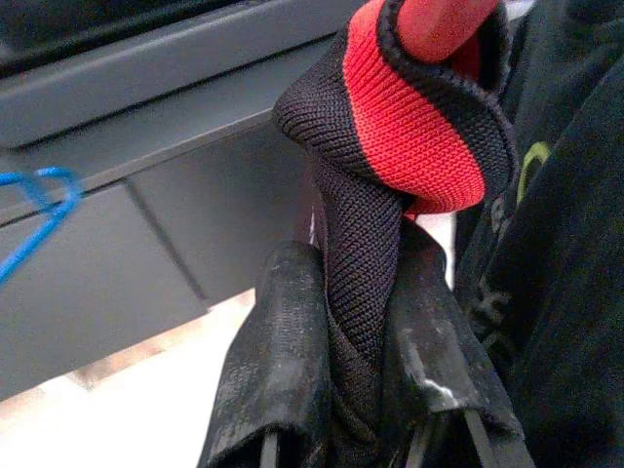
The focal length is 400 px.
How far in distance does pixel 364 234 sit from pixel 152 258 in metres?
0.58

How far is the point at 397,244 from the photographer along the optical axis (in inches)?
2.68

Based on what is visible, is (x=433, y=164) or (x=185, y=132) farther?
(x=185, y=132)

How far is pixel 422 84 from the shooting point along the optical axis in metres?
0.06

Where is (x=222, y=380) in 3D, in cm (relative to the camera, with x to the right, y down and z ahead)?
(-1.5, 2.3, 6.1)

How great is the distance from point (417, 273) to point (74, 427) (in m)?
1.03

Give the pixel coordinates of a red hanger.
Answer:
(439, 20)

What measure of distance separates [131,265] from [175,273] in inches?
2.76

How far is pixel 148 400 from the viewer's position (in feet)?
2.83

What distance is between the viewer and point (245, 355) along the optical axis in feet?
0.20

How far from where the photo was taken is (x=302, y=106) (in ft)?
0.22

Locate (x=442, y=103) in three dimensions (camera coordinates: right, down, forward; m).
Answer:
(0.018, -0.019, 0.057)

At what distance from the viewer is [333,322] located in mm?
67

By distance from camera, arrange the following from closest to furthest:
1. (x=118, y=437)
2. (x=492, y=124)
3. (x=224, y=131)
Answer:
(x=492, y=124)
(x=224, y=131)
(x=118, y=437)

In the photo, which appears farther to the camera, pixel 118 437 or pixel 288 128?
pixel 118 437

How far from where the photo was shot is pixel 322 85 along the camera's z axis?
6.5 centimetres

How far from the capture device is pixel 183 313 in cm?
70.1
